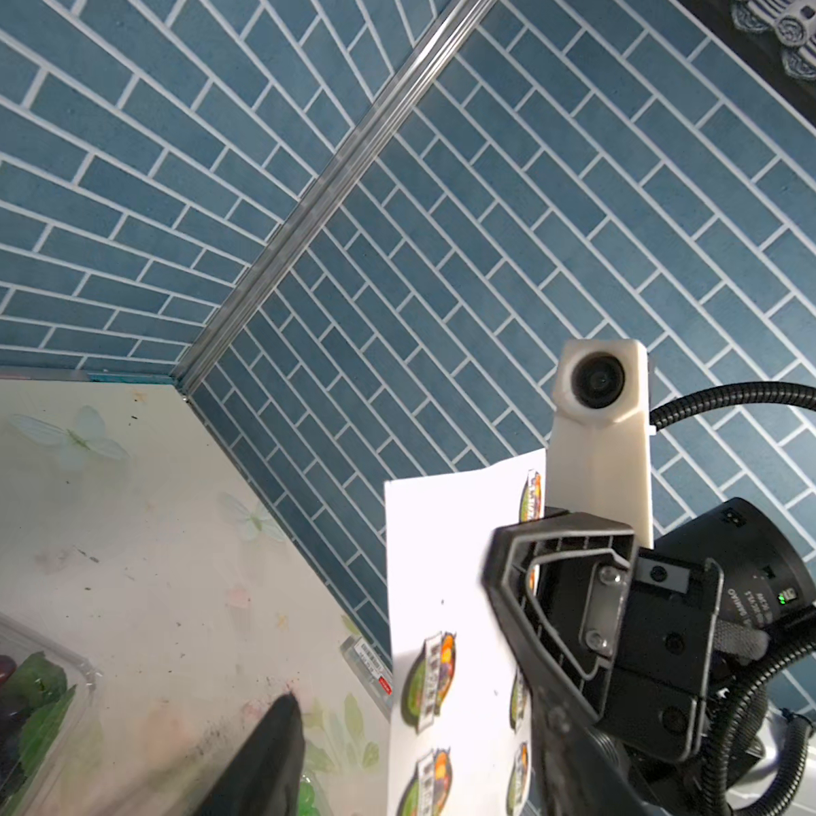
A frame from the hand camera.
1. How far apart are the fingertips and the sticker sheet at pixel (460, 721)?
1.0 in
